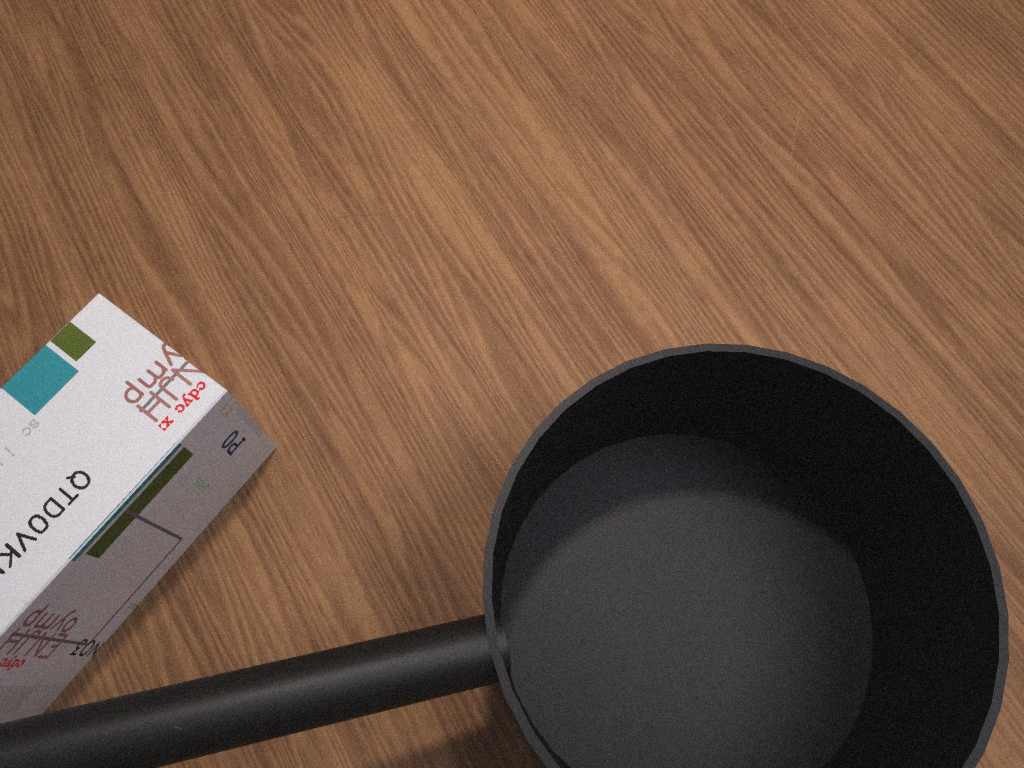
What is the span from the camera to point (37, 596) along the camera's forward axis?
0.285 metres

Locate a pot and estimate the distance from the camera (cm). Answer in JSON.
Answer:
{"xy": [665, 596], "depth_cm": 35.6}

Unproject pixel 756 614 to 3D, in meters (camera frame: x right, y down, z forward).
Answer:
(0.105, 0.099, 0.353)

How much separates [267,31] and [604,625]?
37.2 cm

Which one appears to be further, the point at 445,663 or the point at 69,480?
the point at 69,480

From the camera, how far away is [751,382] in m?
0.320

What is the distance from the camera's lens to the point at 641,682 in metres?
0.343

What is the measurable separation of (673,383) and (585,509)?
0.079m

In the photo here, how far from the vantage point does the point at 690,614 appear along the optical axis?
1.158 ft

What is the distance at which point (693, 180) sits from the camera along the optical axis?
437mm

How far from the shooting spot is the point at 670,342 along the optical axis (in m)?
0.403

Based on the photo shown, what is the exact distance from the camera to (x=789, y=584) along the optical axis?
35.8 centimetres

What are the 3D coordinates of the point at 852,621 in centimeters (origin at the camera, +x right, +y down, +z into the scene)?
(14.5, 10.1, 35.3)

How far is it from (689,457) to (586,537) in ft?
0.199

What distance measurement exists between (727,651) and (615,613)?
4.9 centimetres

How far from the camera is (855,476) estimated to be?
33.3cm

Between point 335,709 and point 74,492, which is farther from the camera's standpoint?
point 74,492

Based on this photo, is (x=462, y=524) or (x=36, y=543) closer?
(x=36, y=543)
